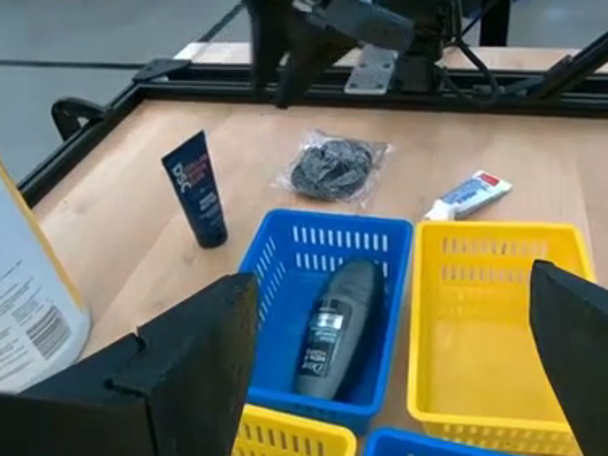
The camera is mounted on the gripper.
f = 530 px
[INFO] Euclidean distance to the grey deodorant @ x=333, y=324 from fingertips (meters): 0.242
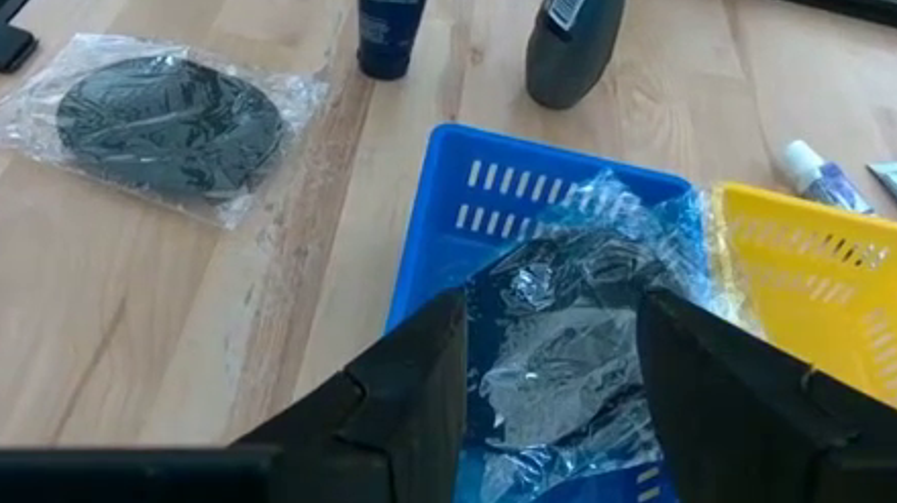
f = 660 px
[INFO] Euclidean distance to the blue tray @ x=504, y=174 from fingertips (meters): 0.172
